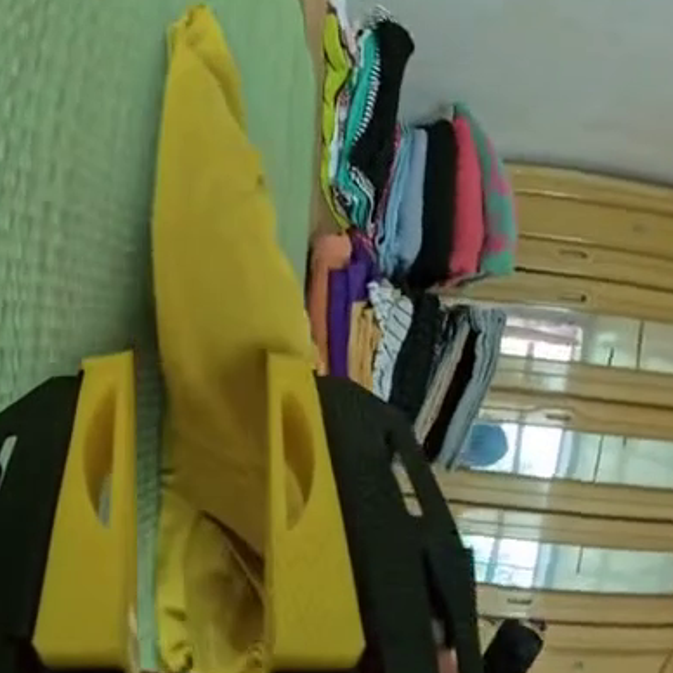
Query: dist the point at (538, 248) to the point at (573, 576) in meters? A rough figure will do.
Result: 0.9
Query: The point at (594, 613) closer than 3 m to the lens? Answer yes or no.
Result: yes
Query: Let me know whether the point at (581, 47) is farther from the camera than 2 m. Answer yes or no.
Result: no
Query: Which one is farther, camera-wise: the point at (538, 248) or the point at (469, 363)?
Result: point at (538, 248)
